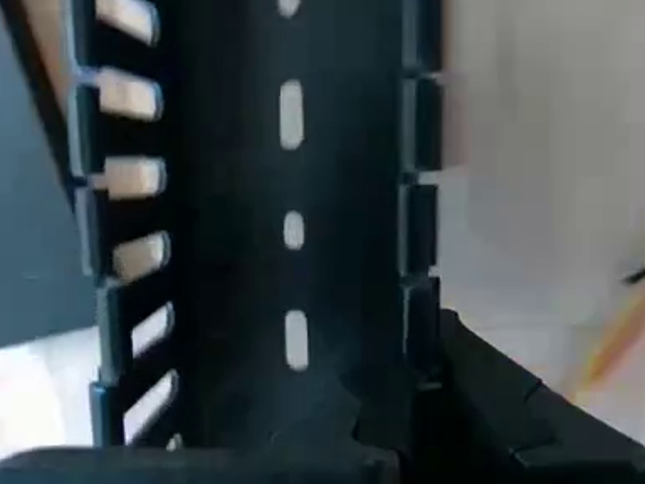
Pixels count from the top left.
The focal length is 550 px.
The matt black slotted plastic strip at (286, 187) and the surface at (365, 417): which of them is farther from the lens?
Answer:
matt black slotted plastic strip at (286, 187)
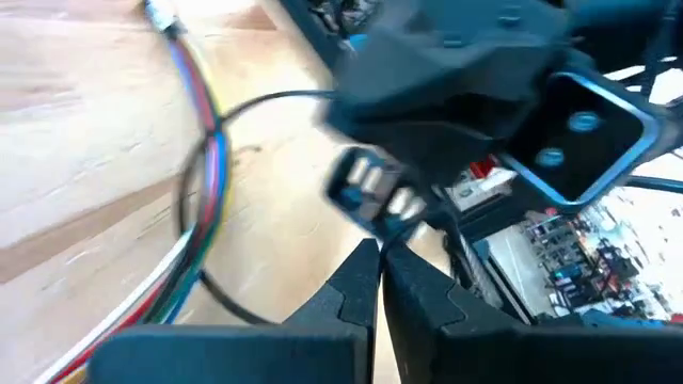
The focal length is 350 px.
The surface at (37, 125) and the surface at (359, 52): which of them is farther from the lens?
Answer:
surface at (37, 125)
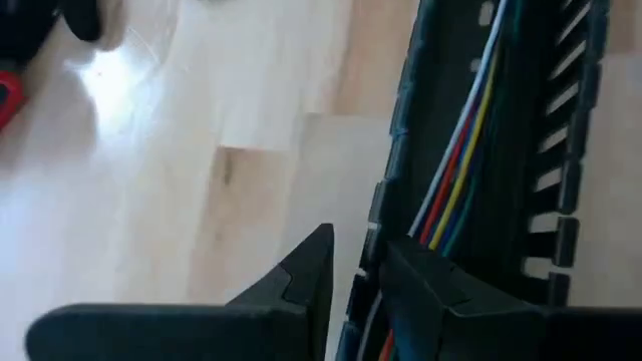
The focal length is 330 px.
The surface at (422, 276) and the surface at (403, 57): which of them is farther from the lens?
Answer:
surface at (403, 57)
